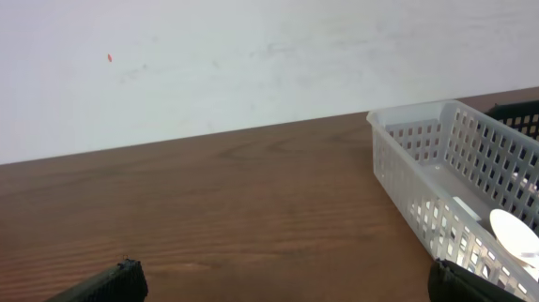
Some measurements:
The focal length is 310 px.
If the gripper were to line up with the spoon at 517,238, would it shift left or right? right
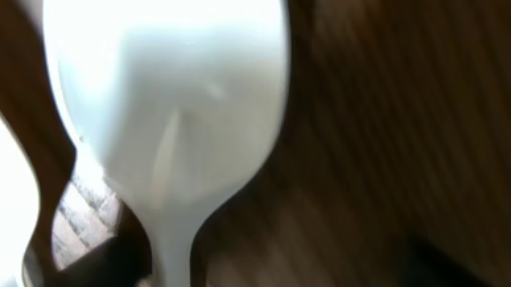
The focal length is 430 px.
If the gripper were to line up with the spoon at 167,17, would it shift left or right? left
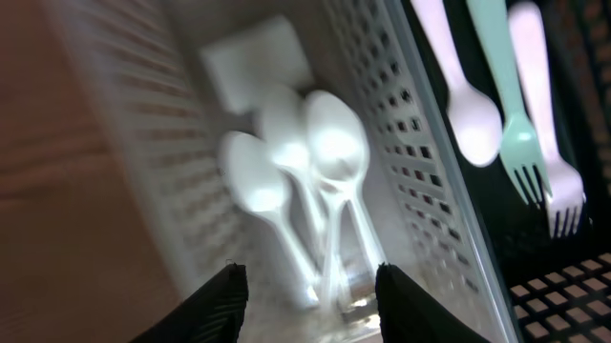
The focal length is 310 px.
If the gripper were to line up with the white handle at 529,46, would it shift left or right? right
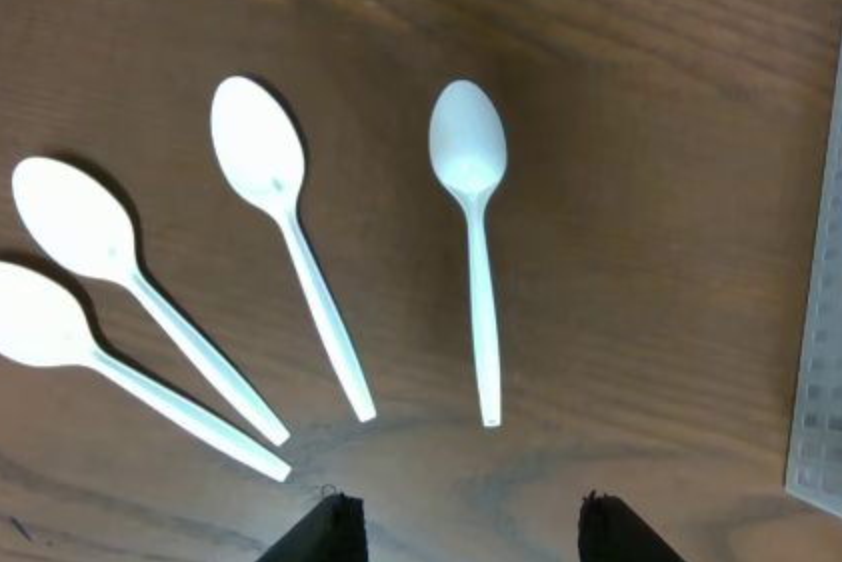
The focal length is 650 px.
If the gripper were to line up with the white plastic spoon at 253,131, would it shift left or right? left
